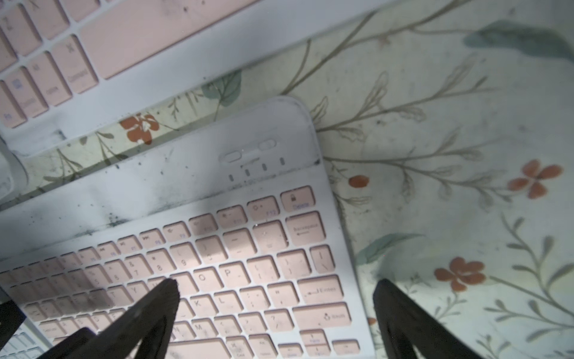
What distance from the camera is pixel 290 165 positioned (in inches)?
3.47

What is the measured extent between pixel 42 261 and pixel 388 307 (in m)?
0.213

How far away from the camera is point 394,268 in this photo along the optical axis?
9.6 cm

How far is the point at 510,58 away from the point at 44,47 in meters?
0.179

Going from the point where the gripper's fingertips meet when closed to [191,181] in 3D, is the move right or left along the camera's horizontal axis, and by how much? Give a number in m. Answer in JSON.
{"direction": "left", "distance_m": 0.043}

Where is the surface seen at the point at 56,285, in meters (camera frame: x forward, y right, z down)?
(0.142, -0.156, 0.072)

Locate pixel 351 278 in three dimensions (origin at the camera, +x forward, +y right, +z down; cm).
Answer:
(10.0, 3.7, 4.8)

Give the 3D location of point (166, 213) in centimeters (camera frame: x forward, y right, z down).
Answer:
(10.6, -5.9, 1.8)

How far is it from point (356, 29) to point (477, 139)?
5.8 cm

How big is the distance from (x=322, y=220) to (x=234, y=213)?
42 mm

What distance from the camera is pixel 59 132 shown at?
98 millimetres

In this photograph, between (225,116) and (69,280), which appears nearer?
(225,116)

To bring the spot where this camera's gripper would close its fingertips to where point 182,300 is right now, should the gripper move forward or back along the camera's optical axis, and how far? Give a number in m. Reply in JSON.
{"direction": "forward", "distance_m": 0.029}

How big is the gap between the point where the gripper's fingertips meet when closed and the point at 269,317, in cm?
3.4

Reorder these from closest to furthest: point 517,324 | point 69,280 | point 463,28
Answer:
1. point 463,28
2. point 517,324
3. point 69,280

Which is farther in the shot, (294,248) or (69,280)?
(69,280)

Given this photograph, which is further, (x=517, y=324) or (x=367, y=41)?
(x=517, y=324)

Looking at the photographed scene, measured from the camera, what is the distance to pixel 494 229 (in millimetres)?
83

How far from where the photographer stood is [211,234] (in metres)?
0.105

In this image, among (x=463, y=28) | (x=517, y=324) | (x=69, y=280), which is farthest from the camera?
(x=69, y=280)

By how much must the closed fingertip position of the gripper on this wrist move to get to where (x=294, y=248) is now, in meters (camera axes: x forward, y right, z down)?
(0.004, 0.007, -0.017)

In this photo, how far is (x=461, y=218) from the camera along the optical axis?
0.084 metres

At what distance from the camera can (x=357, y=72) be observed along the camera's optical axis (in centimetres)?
7.4

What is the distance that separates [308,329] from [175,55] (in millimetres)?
143

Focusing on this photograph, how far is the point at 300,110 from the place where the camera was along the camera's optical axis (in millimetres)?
81

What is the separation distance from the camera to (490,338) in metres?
0.099
